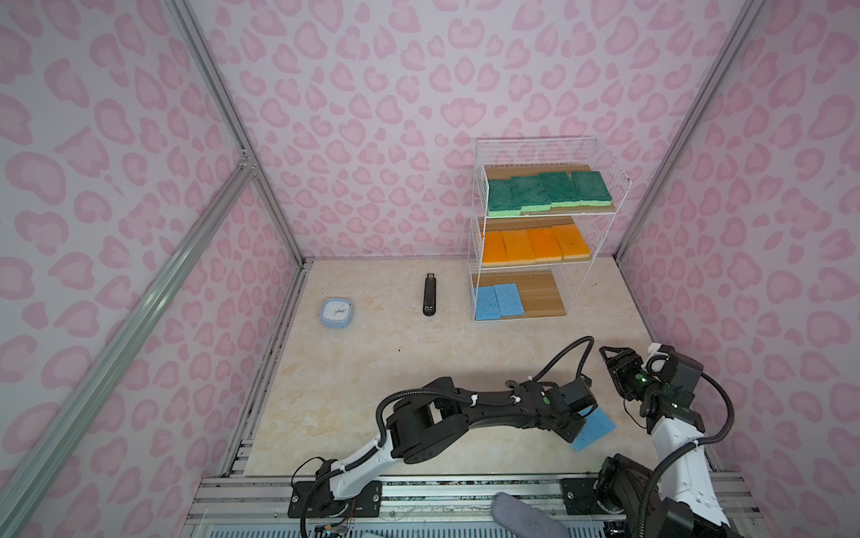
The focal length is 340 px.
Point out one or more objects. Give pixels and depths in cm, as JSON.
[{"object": "black stapler", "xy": [430, 284], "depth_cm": 113.9}, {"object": "blue square timer", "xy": [336, 313], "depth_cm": 103.8}, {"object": "white wire wooden shelf", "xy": [543, 210], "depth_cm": 74.1}]
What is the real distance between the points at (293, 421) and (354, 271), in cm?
53.6
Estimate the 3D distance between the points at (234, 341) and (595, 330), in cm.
104.3
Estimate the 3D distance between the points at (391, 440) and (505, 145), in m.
0.793
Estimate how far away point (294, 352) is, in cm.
100.4
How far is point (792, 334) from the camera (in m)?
0.673
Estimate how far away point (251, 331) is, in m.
0.992
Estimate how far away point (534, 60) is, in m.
0.797
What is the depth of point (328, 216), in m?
1.126
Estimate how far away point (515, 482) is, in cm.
77.8
